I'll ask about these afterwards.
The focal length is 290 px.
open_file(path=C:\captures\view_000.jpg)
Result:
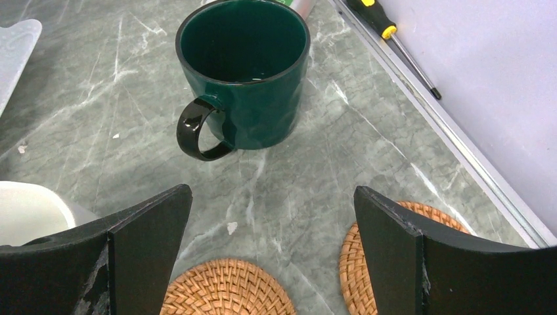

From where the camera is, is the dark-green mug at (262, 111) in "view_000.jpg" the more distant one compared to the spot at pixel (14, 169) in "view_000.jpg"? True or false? false
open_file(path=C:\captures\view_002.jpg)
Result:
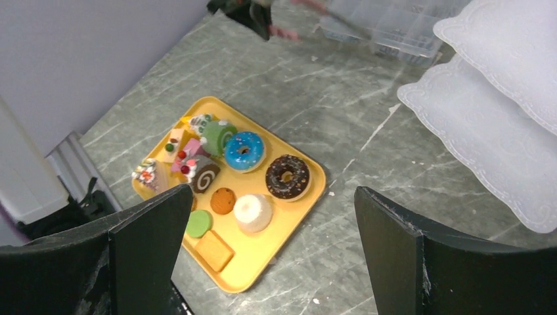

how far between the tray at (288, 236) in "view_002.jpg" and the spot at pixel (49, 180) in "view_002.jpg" 31.3cm
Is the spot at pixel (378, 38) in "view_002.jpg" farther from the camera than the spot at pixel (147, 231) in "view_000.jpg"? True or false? true
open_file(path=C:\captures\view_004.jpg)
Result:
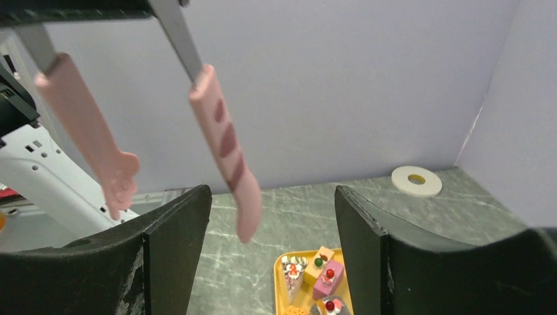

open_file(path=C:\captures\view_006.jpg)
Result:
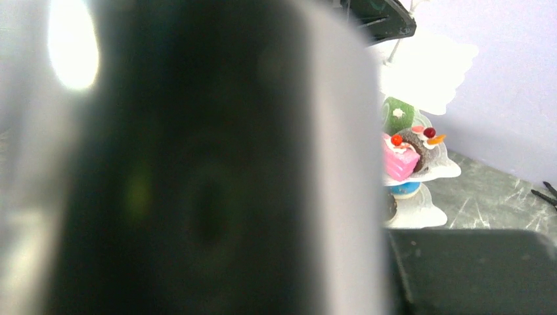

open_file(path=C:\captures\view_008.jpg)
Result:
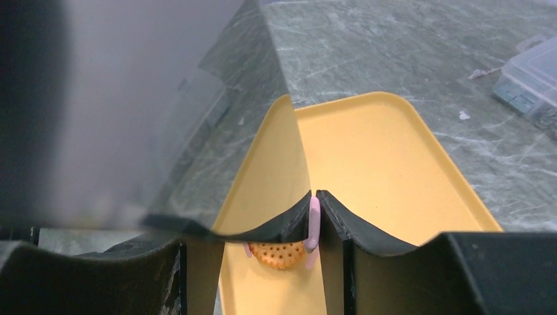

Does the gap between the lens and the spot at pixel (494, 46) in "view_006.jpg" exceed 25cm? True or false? true
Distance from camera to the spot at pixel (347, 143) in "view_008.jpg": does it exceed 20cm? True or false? true
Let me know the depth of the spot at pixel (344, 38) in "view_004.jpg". 58.3cm
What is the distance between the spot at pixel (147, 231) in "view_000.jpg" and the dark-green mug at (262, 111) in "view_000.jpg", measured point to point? 11.5cm
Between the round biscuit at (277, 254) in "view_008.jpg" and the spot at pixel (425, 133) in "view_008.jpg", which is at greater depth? the spot at pixel (425, 133) in "view_008.jpg"
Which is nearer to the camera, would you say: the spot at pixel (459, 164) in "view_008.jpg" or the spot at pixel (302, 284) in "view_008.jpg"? the spot at pixel (302, 284) in "view_008.jpg"
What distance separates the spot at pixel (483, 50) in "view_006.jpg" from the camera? 45.5cm
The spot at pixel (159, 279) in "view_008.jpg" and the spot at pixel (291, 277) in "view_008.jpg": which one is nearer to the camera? the spot at pixel (159, 279) in "view_008.jpg"
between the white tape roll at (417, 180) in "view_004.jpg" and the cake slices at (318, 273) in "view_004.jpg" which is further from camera the white tape roll
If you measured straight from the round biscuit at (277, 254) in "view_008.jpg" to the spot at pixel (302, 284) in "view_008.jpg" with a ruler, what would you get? 2.9cm
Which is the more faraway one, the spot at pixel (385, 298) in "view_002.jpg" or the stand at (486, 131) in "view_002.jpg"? the stand at (486, 131) in "view_002.jpg"
